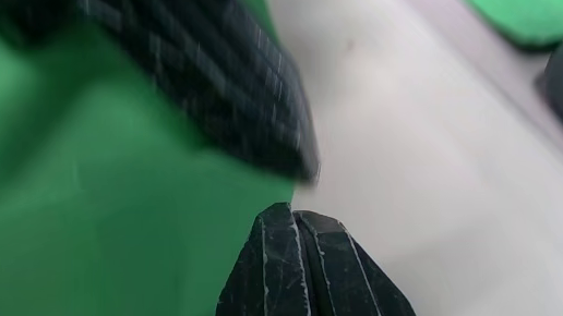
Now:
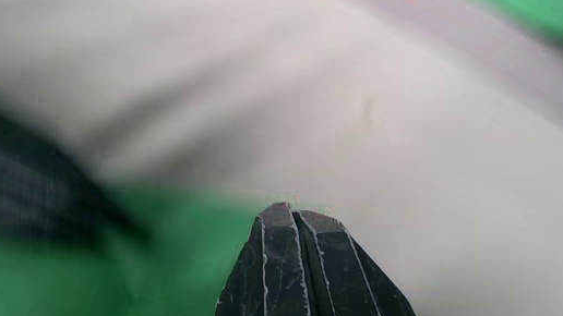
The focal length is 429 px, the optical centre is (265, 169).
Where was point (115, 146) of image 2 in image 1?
hidden
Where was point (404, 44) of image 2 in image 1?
[385, 4]
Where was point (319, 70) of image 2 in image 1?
[309, 1]
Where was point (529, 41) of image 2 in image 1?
[487, 34]
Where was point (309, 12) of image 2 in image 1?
out of view
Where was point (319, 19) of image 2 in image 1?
out of view
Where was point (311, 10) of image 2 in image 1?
out of view
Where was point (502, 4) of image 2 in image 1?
out of view
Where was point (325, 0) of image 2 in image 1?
out of view
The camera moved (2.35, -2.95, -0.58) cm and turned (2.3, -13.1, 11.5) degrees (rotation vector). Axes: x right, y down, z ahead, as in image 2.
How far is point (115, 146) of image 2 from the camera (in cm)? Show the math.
Same point in image 1: hidden, so can't triangulate
Depth ≈ 15.2 cm
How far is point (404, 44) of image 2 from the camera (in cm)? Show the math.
Same point in image 1: (385, 4)
Lens distortion: small
With the camera's turn undone = (385, 4) rotated by (-2.3, 13.1, -11.5) degrees = (458, -22)
Parallax in y = -22 - 44 = -66 px
Pixels from centre = -22 - 169 = -191 px
Depth = (focal length · move down - pixels from centre · move ahead) / parallax = (429 · (-2.95) - (-191) · (-0.58)) / (-66) = (-1265.55 - 110.78) / (-66) = -1376.33 / (-66) = 20.9 cm
